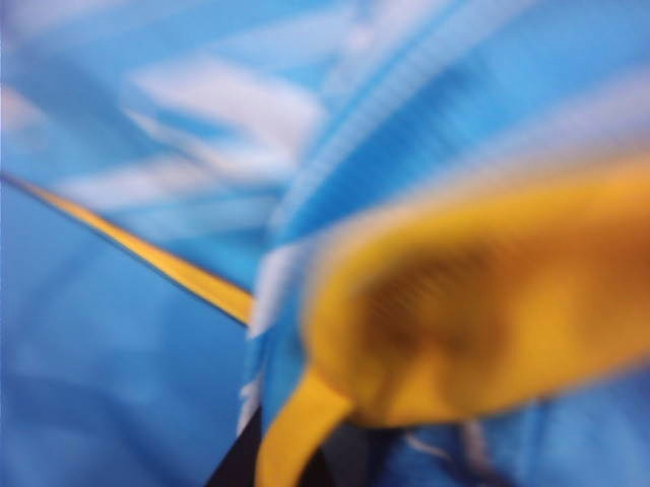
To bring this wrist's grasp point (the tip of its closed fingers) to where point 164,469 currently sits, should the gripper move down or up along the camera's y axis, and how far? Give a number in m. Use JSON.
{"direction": "down", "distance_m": 0.029}

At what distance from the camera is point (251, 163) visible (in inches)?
5.45

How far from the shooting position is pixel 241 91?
0.141m

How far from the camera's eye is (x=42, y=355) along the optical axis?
0.493 ft

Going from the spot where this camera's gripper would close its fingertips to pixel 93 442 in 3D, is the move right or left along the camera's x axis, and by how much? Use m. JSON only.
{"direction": "left", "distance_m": 0.064}

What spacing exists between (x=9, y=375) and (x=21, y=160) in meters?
0.074

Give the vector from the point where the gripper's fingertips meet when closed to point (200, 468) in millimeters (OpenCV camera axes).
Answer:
(-28, 27, 36)

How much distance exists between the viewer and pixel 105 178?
0.156m

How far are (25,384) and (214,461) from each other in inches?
2.82

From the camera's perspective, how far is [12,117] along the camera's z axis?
0.545ft

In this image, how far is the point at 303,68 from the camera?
0.442ft

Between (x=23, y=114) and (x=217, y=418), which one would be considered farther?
(x=23, y=114)

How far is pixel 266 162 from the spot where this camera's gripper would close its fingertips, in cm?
7.4

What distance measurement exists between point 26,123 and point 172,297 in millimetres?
88

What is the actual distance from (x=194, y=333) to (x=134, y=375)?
23 mm

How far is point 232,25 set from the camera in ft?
0.480

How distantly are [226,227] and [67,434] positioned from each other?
0.082 m

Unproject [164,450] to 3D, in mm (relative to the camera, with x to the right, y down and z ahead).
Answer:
(-49, 61, 135)

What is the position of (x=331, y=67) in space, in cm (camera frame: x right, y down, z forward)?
(0.0, -5.0, 13.2)

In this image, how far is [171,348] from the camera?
0.450 ft

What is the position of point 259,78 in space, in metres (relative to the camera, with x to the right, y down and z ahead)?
(-0.021, -0.049, 0.139)

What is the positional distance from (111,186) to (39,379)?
6.7cm

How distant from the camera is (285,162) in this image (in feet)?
0.440
